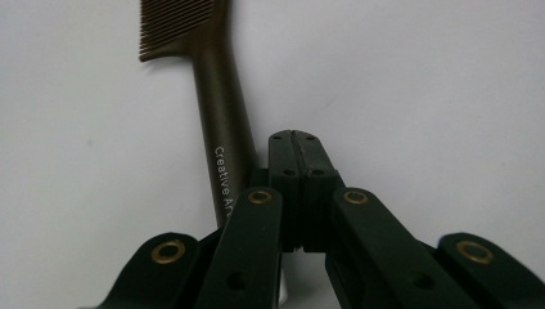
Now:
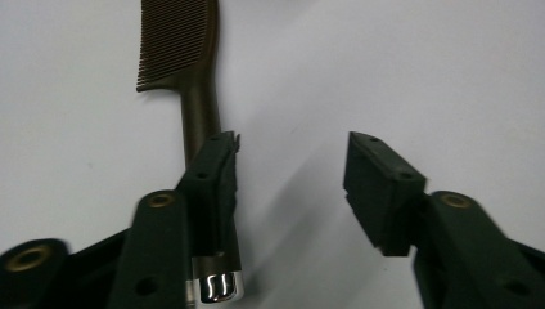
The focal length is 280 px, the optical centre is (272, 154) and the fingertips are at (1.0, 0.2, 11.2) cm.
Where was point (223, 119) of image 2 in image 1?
[243, 85]
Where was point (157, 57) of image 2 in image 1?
[160, 19]
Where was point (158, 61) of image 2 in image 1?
[162, 24]
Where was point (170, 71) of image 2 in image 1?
[176, 35]
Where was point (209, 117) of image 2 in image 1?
[229, 83]
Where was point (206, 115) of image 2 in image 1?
[225, 81]
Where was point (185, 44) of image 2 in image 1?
[192, 2]
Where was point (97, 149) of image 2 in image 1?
[97, 126]
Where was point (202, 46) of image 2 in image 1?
[213, 2]
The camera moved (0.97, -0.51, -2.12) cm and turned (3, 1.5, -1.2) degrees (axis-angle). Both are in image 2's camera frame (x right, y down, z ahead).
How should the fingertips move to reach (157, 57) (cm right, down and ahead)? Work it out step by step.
Same point in image 1: (160, 19)
Lens distortion: small
Without the rotation = (160, 19) rotated by (-3, -1.5, 1.2) degrees = (157, 33)
Parallax in y = 33 - 57 = -24 px
Pixels from centre = 33 - 154 = -121 px
Depth = (focal length × move down - pixels from centre × move ahead) / parallax = (280 × (-0.51) - (-121) × (-2.12)) / (-24) = (-142.8 - 256.52) / (-24) = -399.32 / (-24) = 16.6 cm
Right of the camera = (x - centre x) × depth / focal length = (157 - 272) × 16.6 / 280 = -6.8 cm
Down from the camera = (y - centre y) × depth / focal length = (57 - 154) × 16.6 / 280 = -5.8 cm
Offset = (right, down, depth) - fingertips = (-6.8, -5.8, 16.6) - (1.0, 0.2, 11.2) = (-7.8, -6.0, 5.4) cm
Between the fingers? no
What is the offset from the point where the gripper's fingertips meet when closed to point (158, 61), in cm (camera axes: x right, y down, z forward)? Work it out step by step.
Same point in image 1: (162, 24)
Lens distortion: small
Without the rotation = (162, 24) rotated by (-3, -1.5, 1.2) degrees = (159, 38)
Parallax in y = 38 - 61 = -23 px
Pixels from centre = 38 - 154 = -116 px
Depth = (focal length × move down - pixels from centre × move ahead) / parallax = (280 × (-0.51) - (-116) × (-2.12)) / (-23) = (-142.8 - 245.92) / (-23) = -388.72 / (-23) = 16.9 cm
Right of the camera = (x - centre x) × depth / focal length = (158 - 272) × 16.9 / 280 = -6.9 cm
Down from the camera = (y - centre y) × depth / focal length = (61 - 154) × 16.9 / 280 = -5.6 cm
Offset = (right, down, depth) - fingertips = (-6.9, -5.6, 16.9) - (1.0, 0.2, 11.2) = (-7.9, -5.8, 5.7) cm
Between the fingers? no
